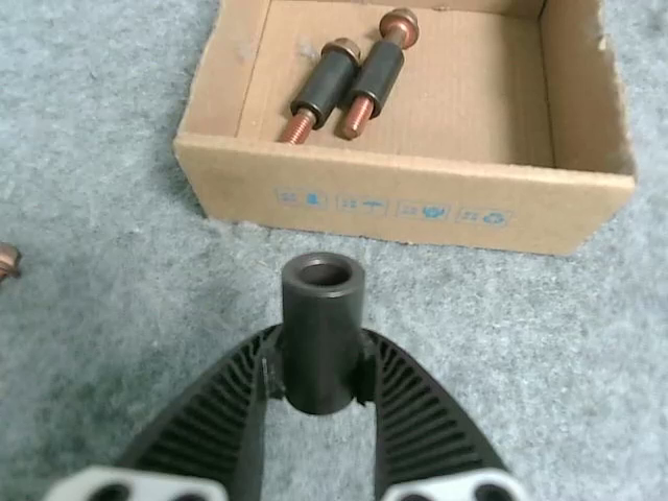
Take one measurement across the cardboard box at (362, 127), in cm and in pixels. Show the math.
True size: about 15.3 cm
Opposite edges: (180, 127), (625, 127)
Apparent size = 625 - 180 = 445 px
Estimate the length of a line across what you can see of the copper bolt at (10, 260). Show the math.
True size: about 1.2 cm
Opposite edges: (10, 245), (10, 276)
Apparent size = 276 - 245 = 31 px
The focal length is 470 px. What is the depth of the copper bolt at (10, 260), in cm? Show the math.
Depth = focal length * true size / apparent size = 470 * 1.2 / 31 = 18.2 cm
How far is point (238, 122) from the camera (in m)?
0.22
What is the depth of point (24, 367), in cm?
17.1
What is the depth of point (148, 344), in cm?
17.5
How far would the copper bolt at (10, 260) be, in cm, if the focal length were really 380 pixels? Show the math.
Depth = focal length * true size / apparent size = 380 * 1.2 / 31 = 14.7 cm
